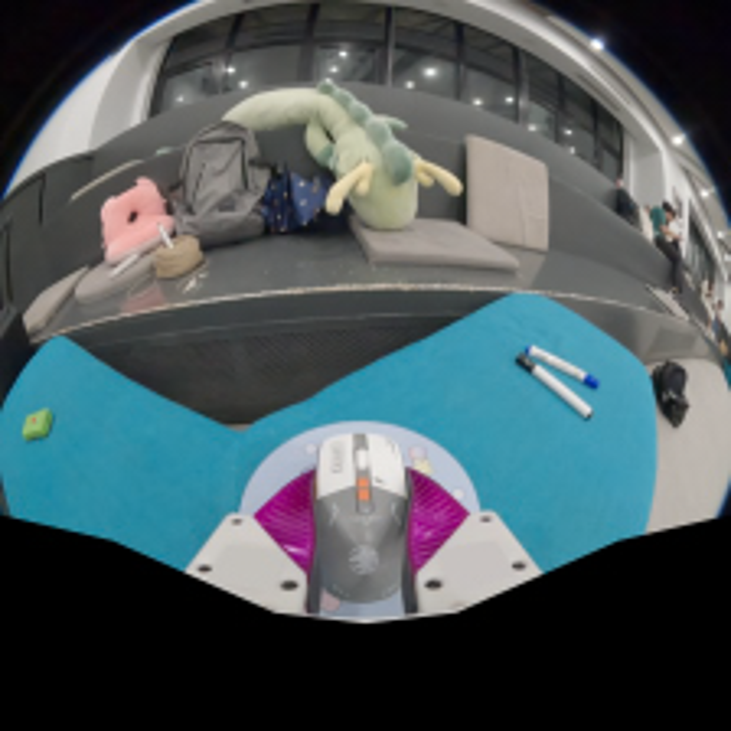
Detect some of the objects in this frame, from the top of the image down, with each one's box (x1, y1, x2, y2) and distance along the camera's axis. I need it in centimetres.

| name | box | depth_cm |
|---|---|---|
| green dragon plush toy | [222, 82, 463, 232] | 62.0 |
| gray backpack | [170, 121, 271, 248] | 65.2 |
| gray seat cushion | [467, 137, 548, 251] | 91.7 |
| dark blue patterned bag | [261, 166, 333, 235] | 75.6 |
| gray seat cushion | [349, 215, 519, 271] | 75.5 |
| whiteboard marker | [525, 346, 600, 388] | 36.1 |
| whiteboard marker | [516, 352, 594, 418] | 36.4 |

